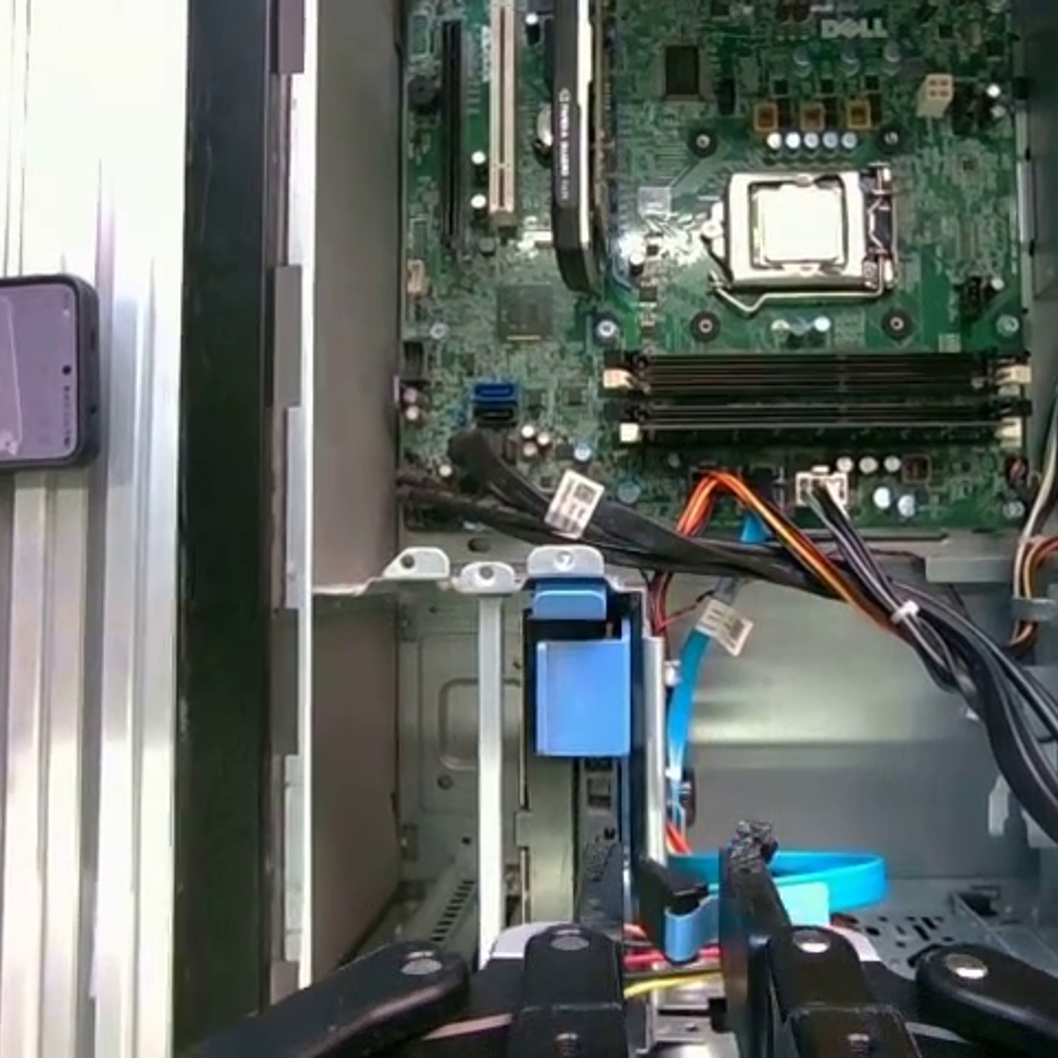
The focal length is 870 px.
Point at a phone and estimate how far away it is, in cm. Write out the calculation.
Location: (7, 347)
Opposite edges: (7, 278), (7, 470)
Size in pixels = 470 - 278 = 192 px
Real size ≈ 7.9 cm
Distance from the camera = focal length · real size / size in pixels = 870 · 7.9 / 192 = 35.8 cm
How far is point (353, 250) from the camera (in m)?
0.294
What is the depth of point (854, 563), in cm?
28.7
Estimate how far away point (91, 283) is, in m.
0.366
